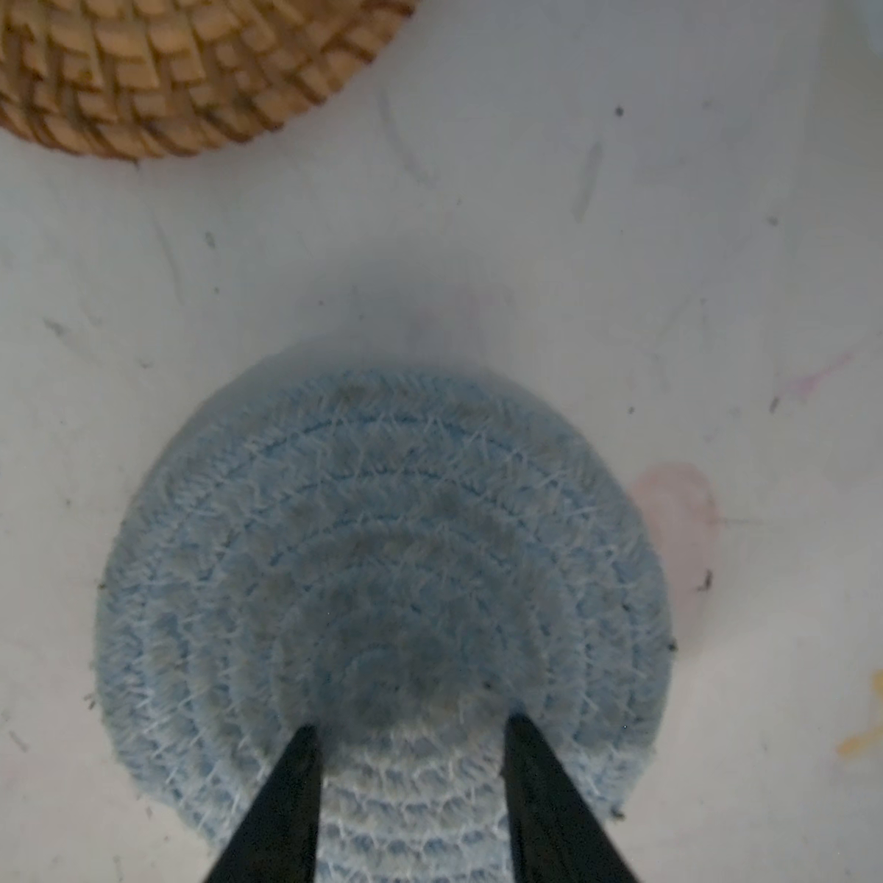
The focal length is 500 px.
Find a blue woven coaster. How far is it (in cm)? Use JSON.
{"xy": [380, 550], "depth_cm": 9.2}
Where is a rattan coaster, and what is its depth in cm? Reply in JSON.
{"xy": [140, 68], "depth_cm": 8.4}
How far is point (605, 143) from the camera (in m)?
0.084
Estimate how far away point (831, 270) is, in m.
0.088
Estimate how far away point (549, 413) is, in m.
0.092
